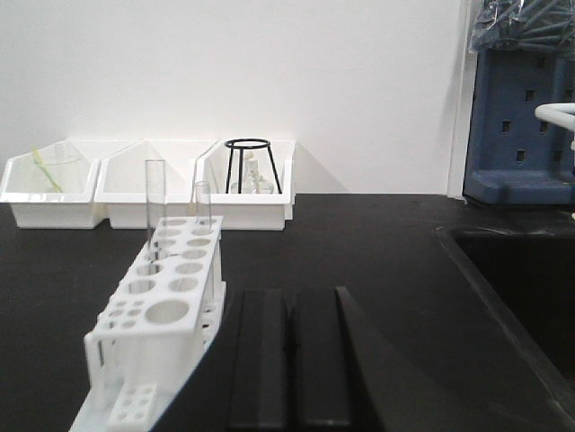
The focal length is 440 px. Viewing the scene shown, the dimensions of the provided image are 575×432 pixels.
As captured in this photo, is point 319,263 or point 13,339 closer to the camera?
point 13,339

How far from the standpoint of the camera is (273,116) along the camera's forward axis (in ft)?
2.938

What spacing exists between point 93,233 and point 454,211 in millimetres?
630

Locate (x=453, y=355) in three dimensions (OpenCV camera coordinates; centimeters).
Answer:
(15.5, 14.3, 42.4)

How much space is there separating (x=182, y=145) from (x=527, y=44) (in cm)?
65.4

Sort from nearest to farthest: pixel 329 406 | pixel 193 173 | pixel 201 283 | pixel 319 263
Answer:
pixel 329 406
pixel 201 283
pixel 319 263
pixel 193 173

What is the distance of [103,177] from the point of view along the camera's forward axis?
2.381 feet

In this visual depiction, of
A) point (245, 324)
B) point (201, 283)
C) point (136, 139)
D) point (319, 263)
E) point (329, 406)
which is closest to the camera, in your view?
point (329, 406)

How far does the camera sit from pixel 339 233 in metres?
0.722

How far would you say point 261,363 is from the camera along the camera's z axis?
0.083m

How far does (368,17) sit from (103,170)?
0.548 meters

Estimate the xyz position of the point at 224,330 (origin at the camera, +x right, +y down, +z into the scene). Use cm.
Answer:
(-1.4, 2.7, 9.5)

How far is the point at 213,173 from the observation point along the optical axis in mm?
806

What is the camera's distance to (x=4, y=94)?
90.2 centimetres

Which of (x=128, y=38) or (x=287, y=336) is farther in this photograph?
(x=128, y=38)

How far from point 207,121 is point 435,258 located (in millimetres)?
522

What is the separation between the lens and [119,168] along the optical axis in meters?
0.778

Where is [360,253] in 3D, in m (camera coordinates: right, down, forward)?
(0.104, 0.072, 0.649)

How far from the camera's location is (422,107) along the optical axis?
879mm

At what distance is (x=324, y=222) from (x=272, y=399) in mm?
702

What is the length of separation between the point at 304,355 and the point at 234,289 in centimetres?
47.3

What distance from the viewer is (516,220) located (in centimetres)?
77.2

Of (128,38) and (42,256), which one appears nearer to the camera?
(42,256)
